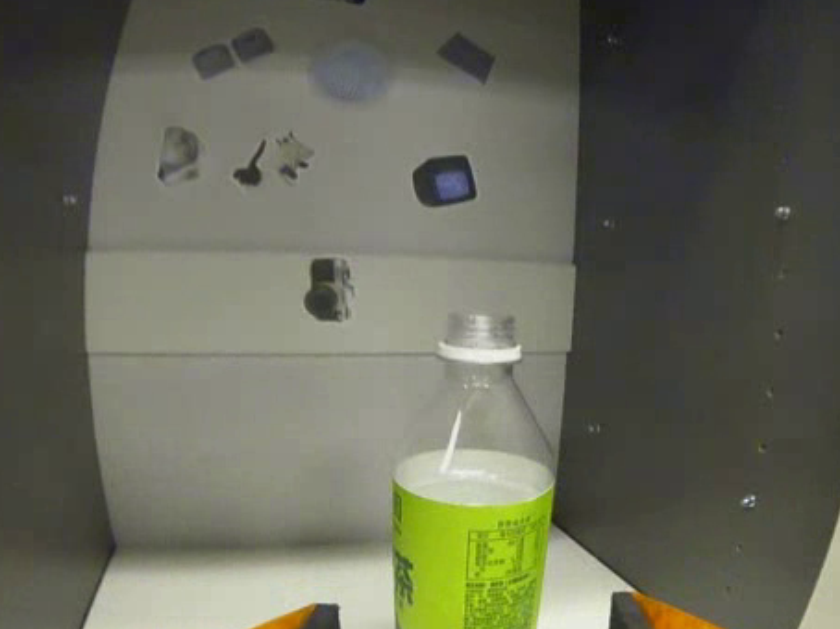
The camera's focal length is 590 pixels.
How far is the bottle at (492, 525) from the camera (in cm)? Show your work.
Actual size: about 5.7 cm
Opposite edges: (392, 515), (548, 531)
Size in pixels = sqrt((548 - 392)^2 + (531 - 515)^2) = 157 px
Depth = focal length * actual size / size in pixels = 590 * 5.7 / 157 = 21.4 cm
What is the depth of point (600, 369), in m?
0.42
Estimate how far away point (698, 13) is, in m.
0.30
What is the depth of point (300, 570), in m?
0.37
